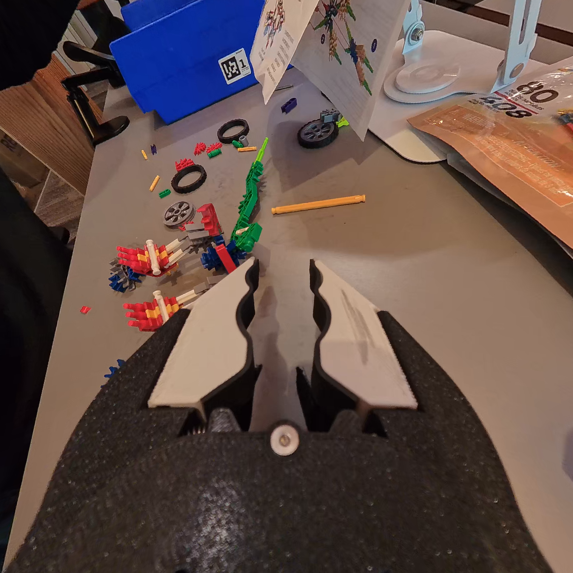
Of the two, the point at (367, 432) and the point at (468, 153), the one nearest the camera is the point at (367, 432).
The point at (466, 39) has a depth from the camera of 28.6 cm.
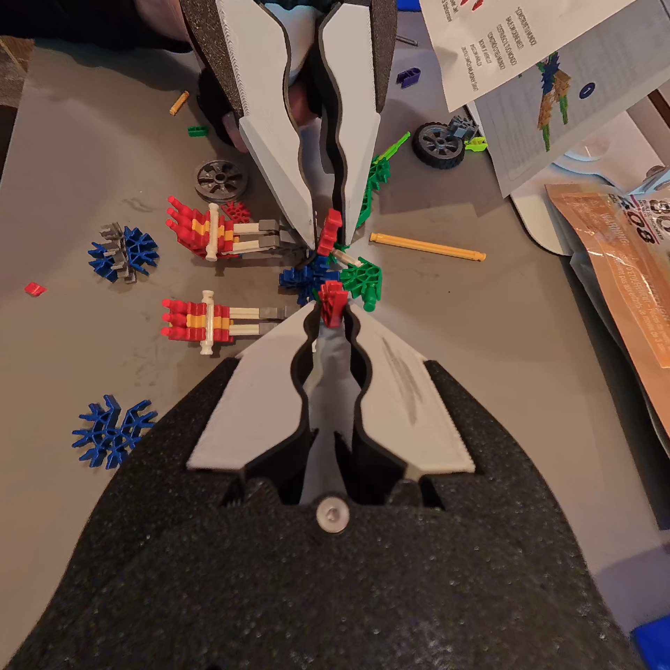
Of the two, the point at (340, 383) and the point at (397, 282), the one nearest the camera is the point at (340, 383).
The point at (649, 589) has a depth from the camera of 15.5 cm.
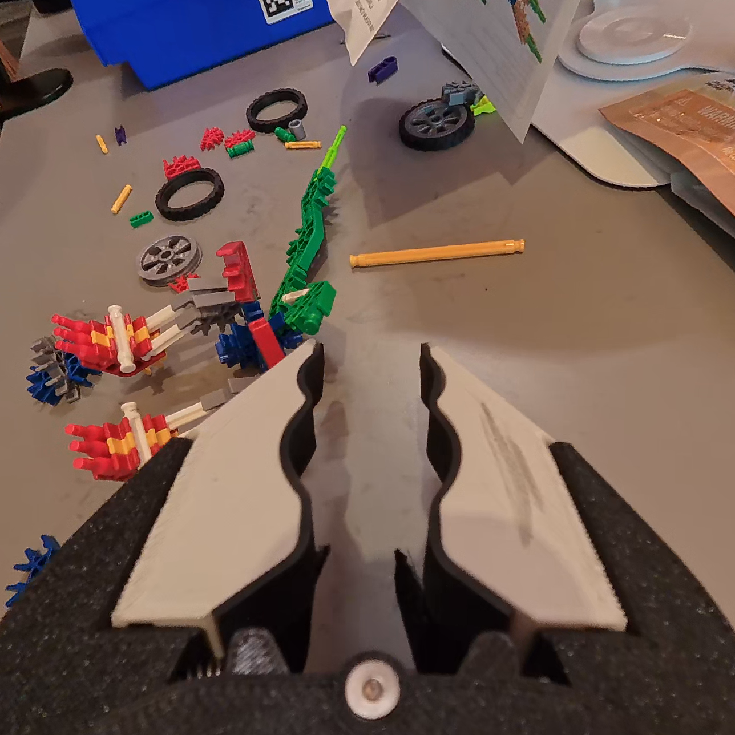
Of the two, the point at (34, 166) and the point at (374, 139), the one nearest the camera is the point at (374, 139).
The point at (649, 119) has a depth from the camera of 24.3 cm.
